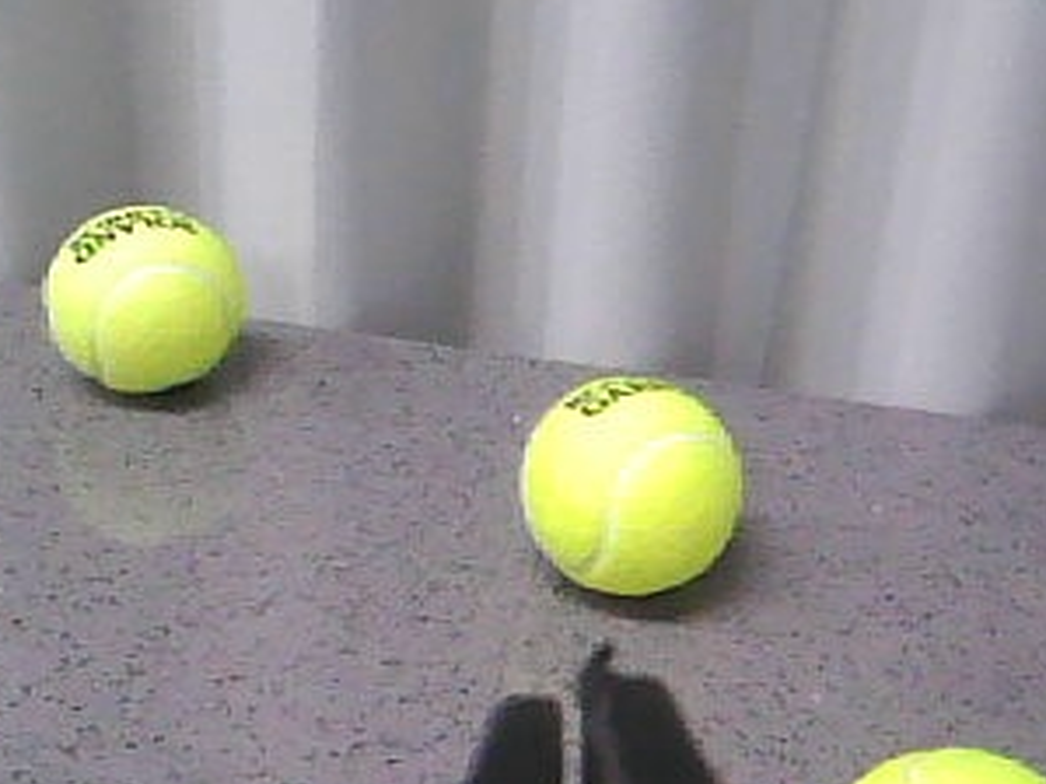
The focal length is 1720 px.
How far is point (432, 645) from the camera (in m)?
0.50
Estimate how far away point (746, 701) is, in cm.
49.2
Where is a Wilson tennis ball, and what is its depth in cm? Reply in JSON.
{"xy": [138, 288], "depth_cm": 58.9}
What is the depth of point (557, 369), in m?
0.67
